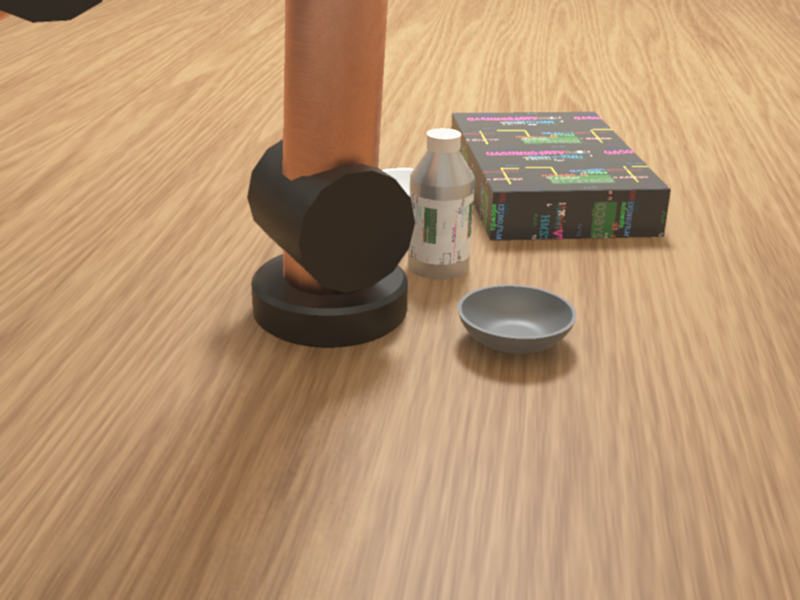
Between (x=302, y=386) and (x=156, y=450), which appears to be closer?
(x=156, y=450)

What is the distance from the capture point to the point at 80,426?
69.1 centimetres

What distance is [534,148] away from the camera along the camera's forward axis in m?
1.10

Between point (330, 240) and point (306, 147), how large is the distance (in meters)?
0.07

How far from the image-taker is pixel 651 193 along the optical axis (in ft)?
3.25

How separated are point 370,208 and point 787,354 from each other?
13.90 inches

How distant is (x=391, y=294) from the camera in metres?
0.81

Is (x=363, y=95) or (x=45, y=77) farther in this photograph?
(x=45, y=77)

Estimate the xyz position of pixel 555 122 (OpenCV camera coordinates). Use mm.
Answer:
(185, -211, 1190)

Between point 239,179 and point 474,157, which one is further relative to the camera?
point 239,179

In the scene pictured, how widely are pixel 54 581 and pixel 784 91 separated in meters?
1.35

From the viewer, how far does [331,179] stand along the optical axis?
29.25 inches

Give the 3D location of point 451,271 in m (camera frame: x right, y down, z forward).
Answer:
(0.047, -0.026, 0.913)

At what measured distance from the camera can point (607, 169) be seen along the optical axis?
40.95 inches

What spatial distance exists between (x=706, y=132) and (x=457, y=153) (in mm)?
593

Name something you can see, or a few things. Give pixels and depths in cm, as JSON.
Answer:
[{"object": "bottle", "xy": [441, 209], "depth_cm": 88.4}, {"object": "box", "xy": [558, 177], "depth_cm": 101.5}]

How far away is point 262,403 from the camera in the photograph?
2.366 feet

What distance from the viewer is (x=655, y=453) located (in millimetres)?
675
